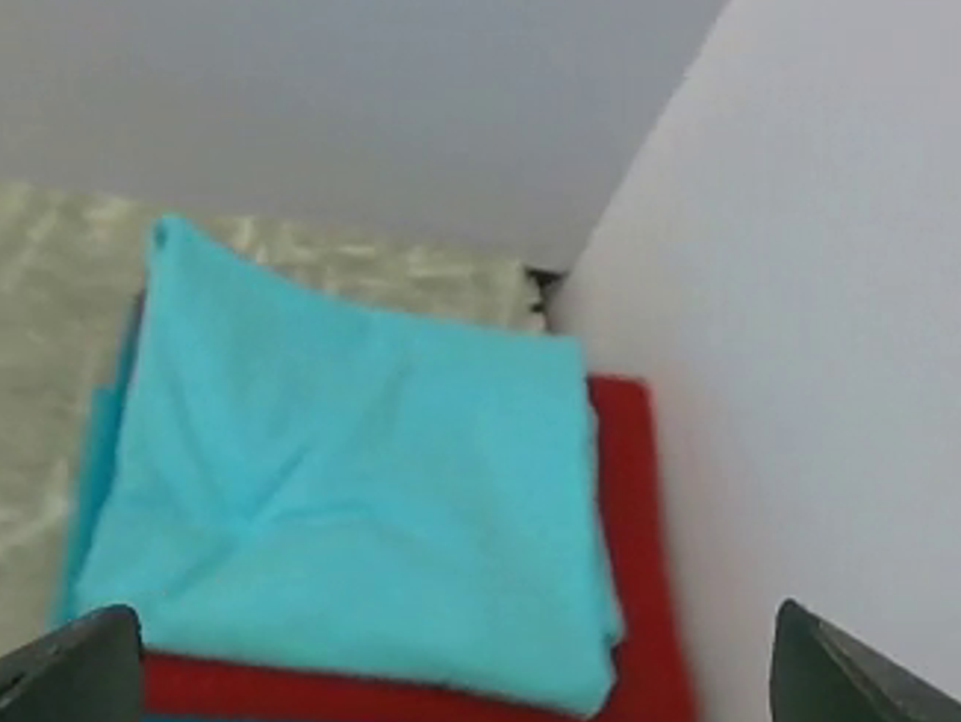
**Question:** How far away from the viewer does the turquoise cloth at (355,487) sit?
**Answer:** 0.481 meters.

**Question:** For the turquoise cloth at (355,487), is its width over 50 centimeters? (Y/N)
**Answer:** N.

